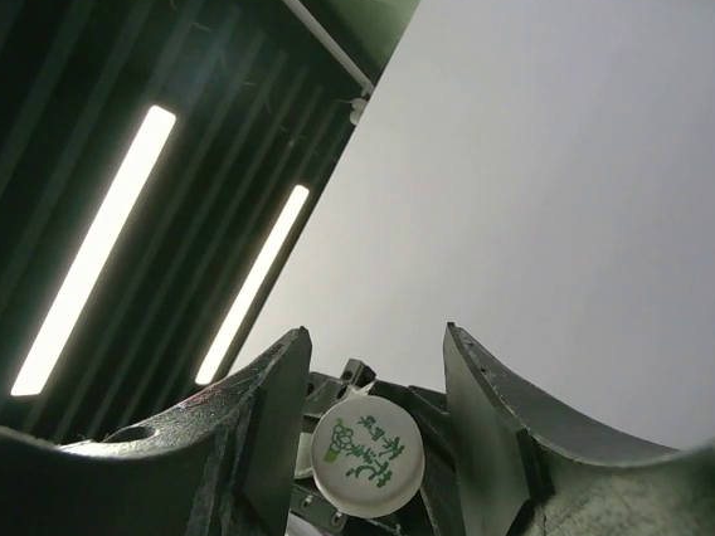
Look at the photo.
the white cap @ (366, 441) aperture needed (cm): 3
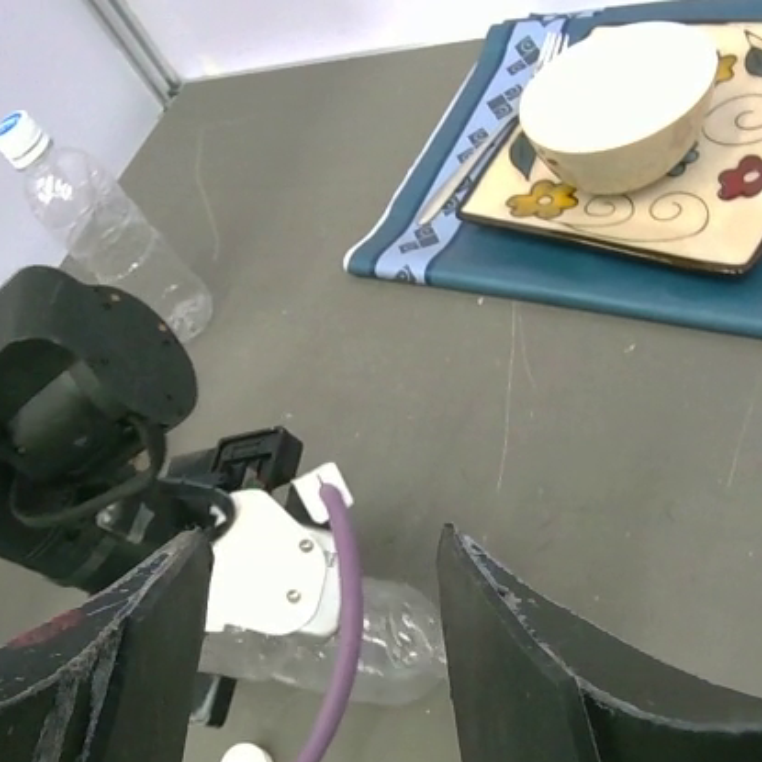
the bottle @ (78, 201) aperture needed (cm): 6
